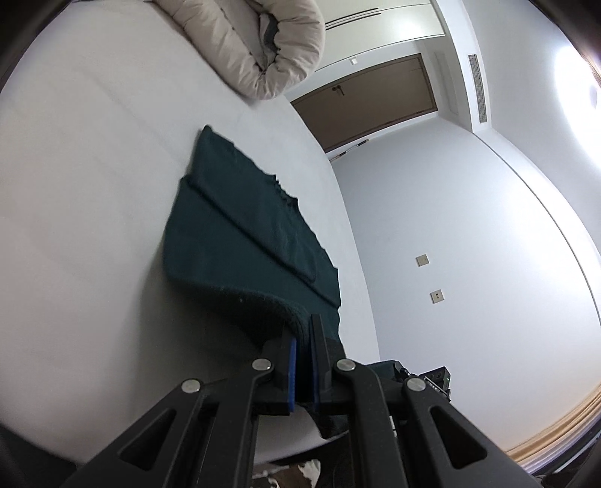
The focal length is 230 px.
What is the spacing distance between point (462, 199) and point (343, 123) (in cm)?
176.0

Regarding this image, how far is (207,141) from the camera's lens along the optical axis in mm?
317

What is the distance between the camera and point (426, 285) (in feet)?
4.94

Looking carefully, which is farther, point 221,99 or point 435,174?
point 435,174

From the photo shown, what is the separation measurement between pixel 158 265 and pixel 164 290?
2.6 centimetres

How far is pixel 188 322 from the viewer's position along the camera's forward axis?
8.19 inches

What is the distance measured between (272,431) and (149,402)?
0.18m

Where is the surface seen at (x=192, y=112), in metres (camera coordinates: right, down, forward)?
(-0.198, -0.265, 0.320)

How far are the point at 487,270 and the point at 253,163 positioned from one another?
1.72 metres

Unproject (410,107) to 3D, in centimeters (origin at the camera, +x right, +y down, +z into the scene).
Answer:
(141.1, -196.7, 226.4)

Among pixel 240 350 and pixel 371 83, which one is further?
pixel 371 83

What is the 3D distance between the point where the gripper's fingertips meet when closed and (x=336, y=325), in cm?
42.9

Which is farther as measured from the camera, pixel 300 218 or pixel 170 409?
pixel 300 218

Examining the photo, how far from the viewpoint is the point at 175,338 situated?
0.618ft

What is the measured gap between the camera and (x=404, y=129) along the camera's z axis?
8.043 feet

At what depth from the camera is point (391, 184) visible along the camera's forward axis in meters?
2.13

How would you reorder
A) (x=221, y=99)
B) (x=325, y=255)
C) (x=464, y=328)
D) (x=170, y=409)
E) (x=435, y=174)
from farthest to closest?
1. (x=435, y=174)
2. (x=464, y=328)
3. (x=325, y=255)
4. (x=221, y=99)
5. (x=170, y=409)

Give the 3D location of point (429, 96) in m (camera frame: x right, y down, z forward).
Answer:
(1.664, -2.126, 2.094)

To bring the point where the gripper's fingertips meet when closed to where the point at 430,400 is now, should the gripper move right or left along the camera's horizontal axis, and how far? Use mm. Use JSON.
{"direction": "right", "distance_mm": 41}

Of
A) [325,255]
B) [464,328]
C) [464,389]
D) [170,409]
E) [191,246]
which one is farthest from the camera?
[464,328]

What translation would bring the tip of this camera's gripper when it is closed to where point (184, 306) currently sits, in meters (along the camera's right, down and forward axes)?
(-0.120, 0.014, 0.081)

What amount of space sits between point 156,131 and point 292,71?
1.526 feet

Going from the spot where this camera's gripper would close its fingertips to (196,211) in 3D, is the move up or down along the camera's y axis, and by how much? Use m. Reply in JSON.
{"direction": "up", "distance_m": 0.094}

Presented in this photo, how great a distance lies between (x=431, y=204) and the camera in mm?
1789

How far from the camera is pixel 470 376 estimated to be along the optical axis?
1049 mm

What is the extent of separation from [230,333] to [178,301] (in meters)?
0.07

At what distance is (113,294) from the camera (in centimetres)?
14.4
